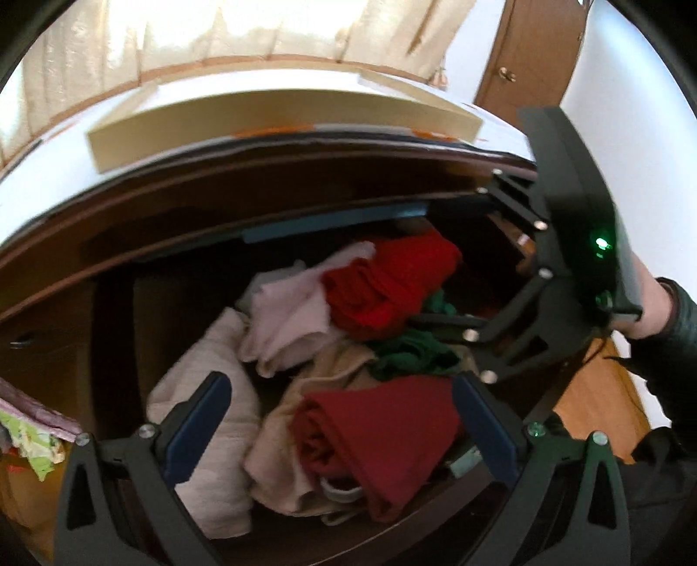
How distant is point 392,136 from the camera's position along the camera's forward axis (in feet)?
0.468

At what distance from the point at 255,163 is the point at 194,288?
180mm

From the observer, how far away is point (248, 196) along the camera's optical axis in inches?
4.82

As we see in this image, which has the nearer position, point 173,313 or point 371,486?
point 371,486

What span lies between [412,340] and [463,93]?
3.397 feet

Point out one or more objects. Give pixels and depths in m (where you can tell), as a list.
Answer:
- open dark wooden drawer (113, 330): 0.156 m
- brown door (531, 57)
- shallow cream tray (279, 126): 0.115 m

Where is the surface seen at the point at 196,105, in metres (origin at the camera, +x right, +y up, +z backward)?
(-0.067, 0.090, -0.086)

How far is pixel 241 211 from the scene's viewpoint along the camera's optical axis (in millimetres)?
127

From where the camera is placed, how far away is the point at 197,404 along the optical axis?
7.9cm

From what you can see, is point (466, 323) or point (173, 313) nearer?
point (466, 323)

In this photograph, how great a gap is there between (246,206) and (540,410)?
276mm

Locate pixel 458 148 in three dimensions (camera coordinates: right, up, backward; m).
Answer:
(0.090, 0.114, -0.167)

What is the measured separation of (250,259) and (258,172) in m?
0.174

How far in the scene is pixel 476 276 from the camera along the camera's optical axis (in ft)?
1.054

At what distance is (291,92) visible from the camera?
103 millimetres

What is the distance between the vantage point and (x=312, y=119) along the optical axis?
0.120m

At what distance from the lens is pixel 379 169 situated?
147mm

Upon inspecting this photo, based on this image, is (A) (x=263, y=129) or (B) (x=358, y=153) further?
(B) (x=358, y=153)
